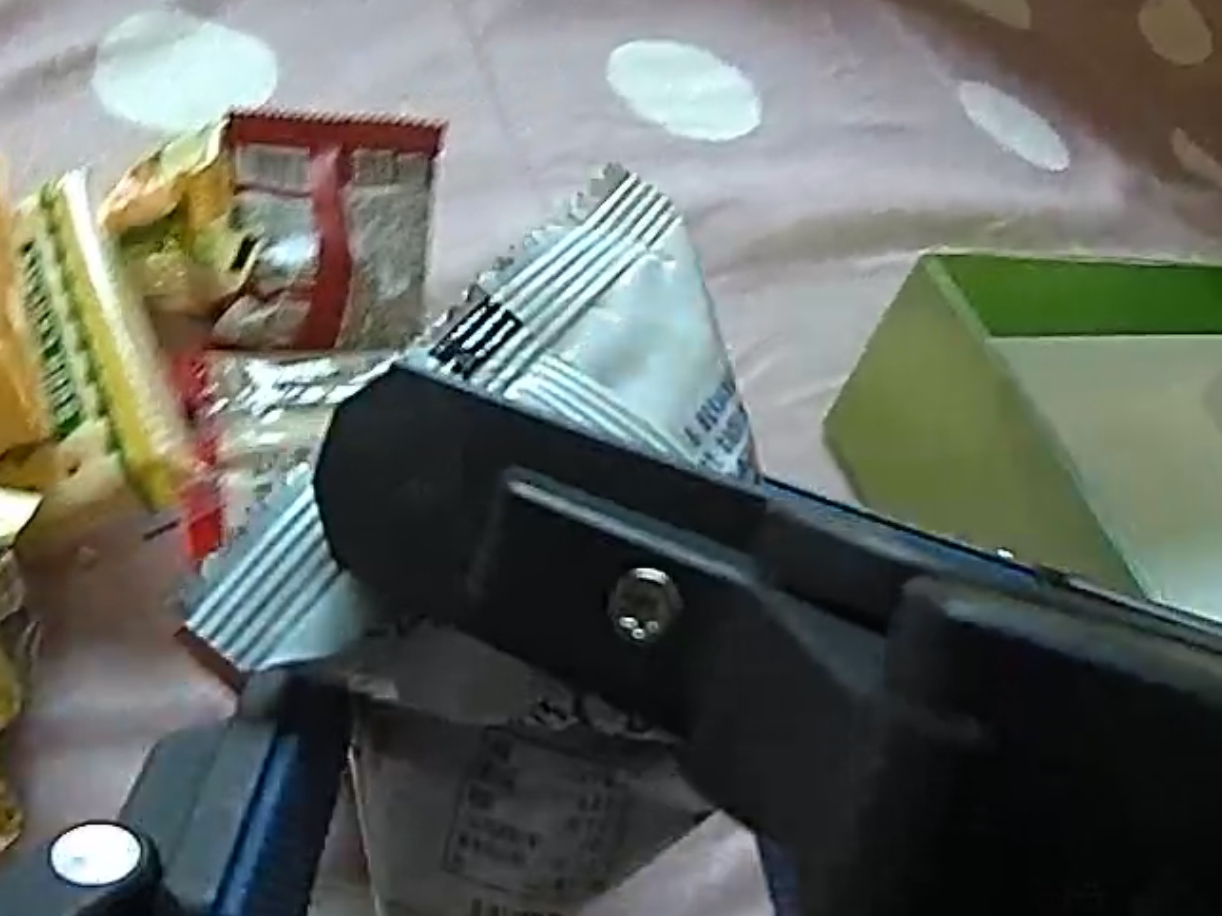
To look directly at the green box at pixel column 1181, row 434, should a person sharing the camera's viewpoint turn right or left?
Options: right | left
right
Would pulling the red-edged packet at pixel column 337, row 194 to the right bring it closer to the centre of the photo?
Options: yes | no
yes
